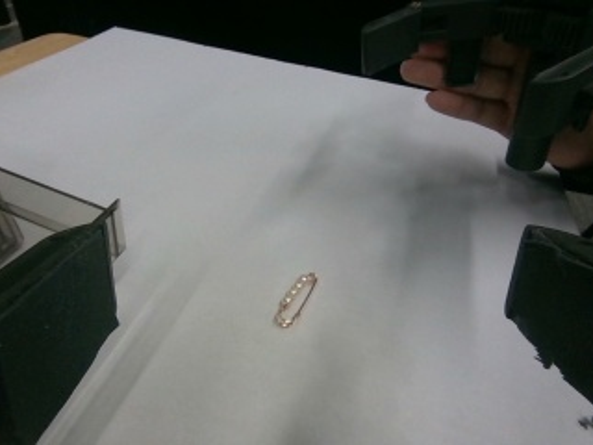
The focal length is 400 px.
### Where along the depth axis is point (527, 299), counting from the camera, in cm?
Depth: 8.0 cm.

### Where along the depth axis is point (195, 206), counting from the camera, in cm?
Depth: 25.7 cm.

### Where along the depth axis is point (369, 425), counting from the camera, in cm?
Depth: 16.8 cm.

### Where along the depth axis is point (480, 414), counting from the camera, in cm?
Depth: 17.9 cm.

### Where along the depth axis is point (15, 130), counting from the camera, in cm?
Depth: 29.8 cm.

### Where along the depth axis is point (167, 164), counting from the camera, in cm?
Depth: 28.8 cm.

